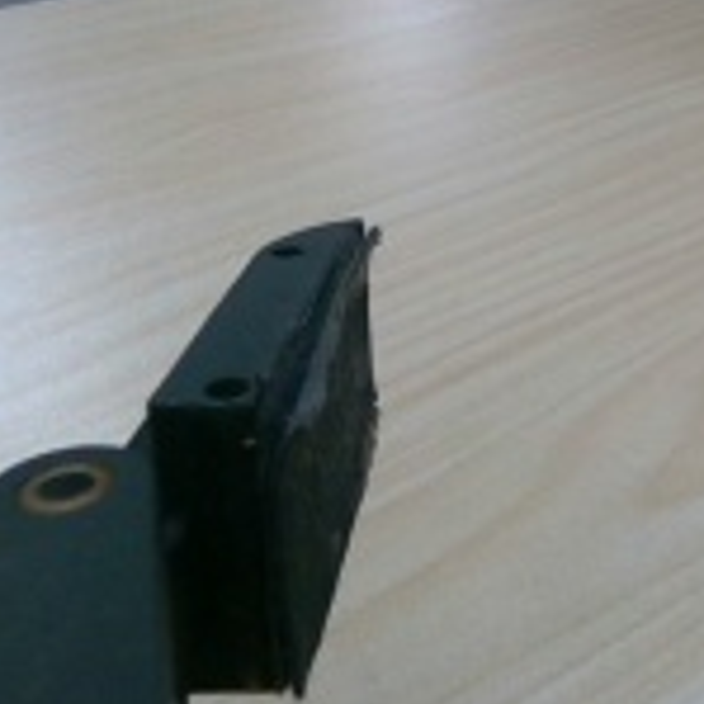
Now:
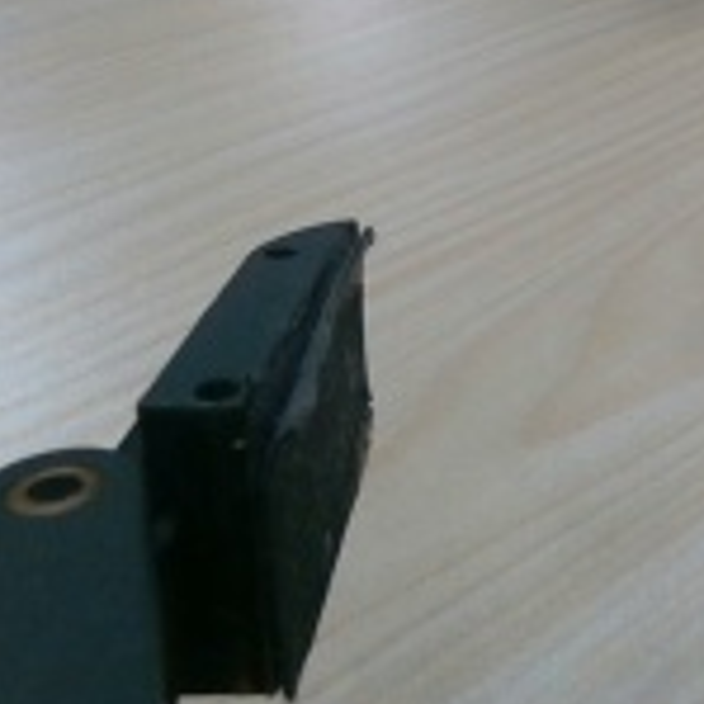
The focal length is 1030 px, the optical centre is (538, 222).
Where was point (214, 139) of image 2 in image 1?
[335, 203]
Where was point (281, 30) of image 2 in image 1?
[389, 98]
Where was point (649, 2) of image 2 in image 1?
out of view
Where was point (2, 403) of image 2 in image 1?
hidden
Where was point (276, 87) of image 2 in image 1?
[389, 154]
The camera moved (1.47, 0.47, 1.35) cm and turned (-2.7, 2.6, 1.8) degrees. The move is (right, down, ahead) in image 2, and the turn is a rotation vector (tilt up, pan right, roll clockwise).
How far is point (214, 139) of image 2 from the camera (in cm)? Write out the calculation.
Match in image 1: (335, 203)
Lens distortion: small
Corrected for the turn = (335, 203) rotated by (2.7, -2.6, -1.8) degrees = (284, 161)
Parallax in x = 284 - 214 = 70 px
Pixels from centre = 284 - 538 = -254 px
Depth = (focal length * move right - pixels from centre * move ahead) / parallax = (1030 * 1.47 - (-254) * 1.35) / 70 = (1514.1 - (-342.9)) / 70 = 1857 / 70 = 26.5 cm
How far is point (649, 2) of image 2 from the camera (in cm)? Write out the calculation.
Match in image 1: out of view, so can't triangulate
Depth ~ 33.6 cm
